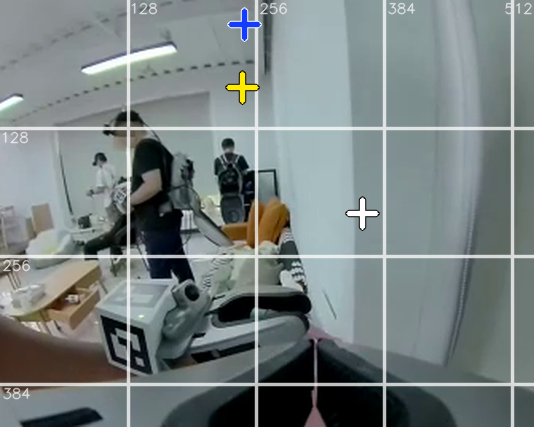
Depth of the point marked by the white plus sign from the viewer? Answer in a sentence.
The point marked by the white plus sign sits 29.6 centimeters from the camera.
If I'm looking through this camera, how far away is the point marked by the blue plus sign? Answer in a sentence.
Relative to the camera, the point marked by the blue plus sign sits at a depth of 241.5 centimeters.
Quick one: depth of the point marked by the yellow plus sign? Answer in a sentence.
From the lens, the point marked by the yellow plus sign is about 350.6 centimeters away.
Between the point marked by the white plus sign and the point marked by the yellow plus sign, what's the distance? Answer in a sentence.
Taking depth into account, the point marked by the white plus sign and the point marked by the yellow plus sign are 378.3 centimeters apart.
